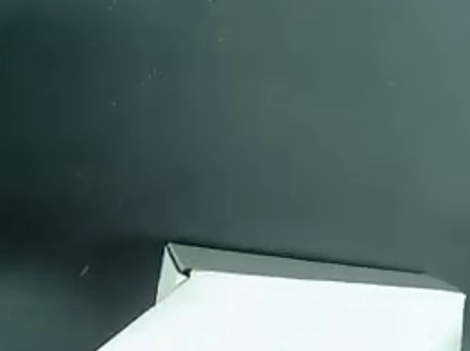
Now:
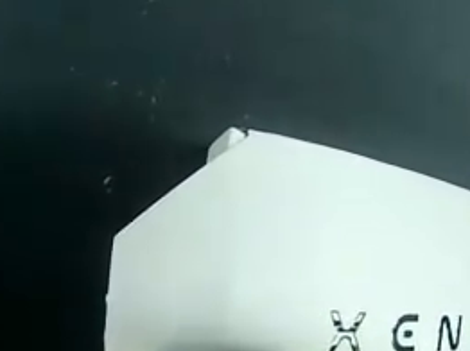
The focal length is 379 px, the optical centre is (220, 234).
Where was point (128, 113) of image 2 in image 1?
[97, 216]
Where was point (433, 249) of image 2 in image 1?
[332, 332]
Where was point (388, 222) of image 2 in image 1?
[294, 319]
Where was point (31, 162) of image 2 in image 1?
[24, 255]
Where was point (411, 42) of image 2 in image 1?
[367, 116]
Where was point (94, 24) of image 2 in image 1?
[62, 131]
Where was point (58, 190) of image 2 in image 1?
[48, 276]
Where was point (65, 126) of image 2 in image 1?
[48, 227]
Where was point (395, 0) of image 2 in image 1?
[359, 71]
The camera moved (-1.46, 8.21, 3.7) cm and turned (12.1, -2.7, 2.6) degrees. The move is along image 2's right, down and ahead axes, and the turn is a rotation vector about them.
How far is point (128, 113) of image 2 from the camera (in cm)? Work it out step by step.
Same point in image 1: (97, 216)
Lens distortion: too large to triangulate
Depth by eye ≈ 14.7 cm
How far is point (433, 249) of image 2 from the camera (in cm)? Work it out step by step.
Same point in image 1: (332, 332)
Lens distortion: too large to triangulate
Depth by eye ≈ 13.7 cm
